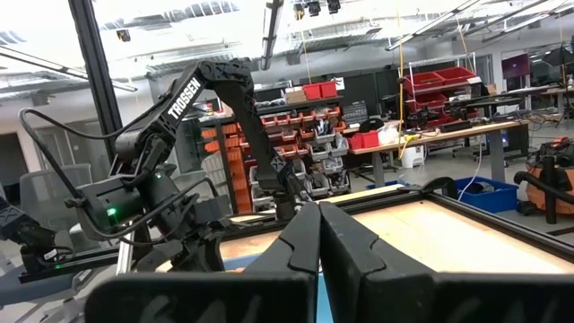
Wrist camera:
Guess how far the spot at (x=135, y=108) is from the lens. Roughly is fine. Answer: 474 centimeters
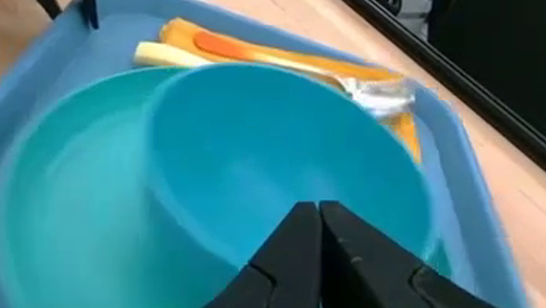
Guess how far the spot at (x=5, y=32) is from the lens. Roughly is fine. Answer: 37 centimeters
